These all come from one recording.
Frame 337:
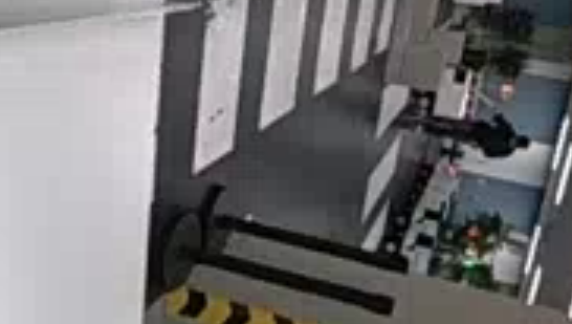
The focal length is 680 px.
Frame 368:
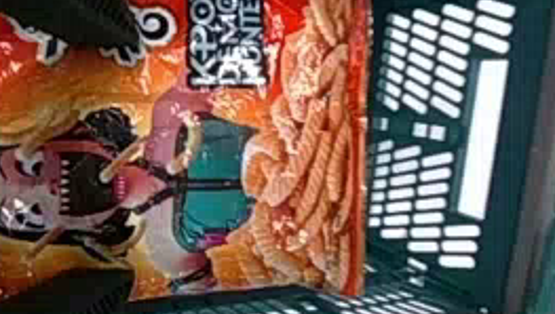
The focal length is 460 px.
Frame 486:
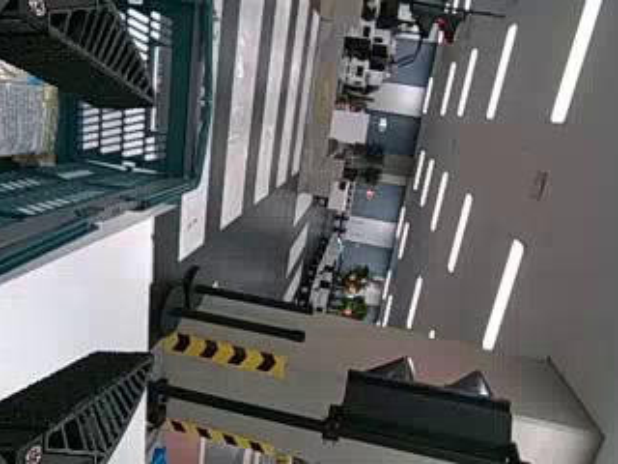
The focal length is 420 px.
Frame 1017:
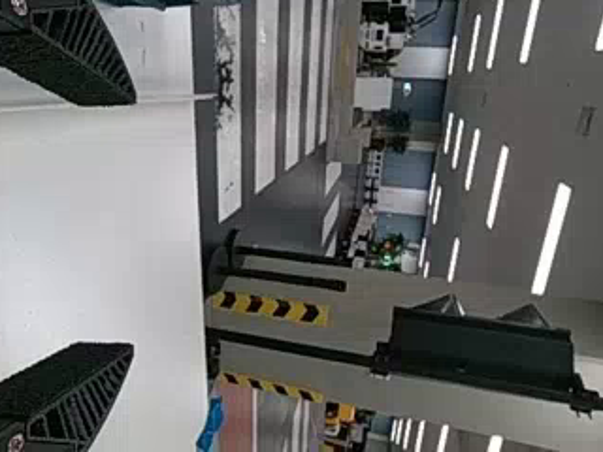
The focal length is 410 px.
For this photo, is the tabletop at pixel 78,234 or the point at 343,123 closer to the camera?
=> The tabletop at pixel 78,234
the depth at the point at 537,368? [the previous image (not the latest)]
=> 299 cm
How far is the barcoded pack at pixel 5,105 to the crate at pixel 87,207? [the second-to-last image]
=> 11 cm
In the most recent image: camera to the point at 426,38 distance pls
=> 1434 cm
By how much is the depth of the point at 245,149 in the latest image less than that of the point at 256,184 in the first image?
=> 49 cm
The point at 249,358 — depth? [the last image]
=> 287 cm
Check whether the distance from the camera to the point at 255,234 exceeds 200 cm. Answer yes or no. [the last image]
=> Yes
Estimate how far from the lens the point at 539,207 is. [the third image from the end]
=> 21 cm
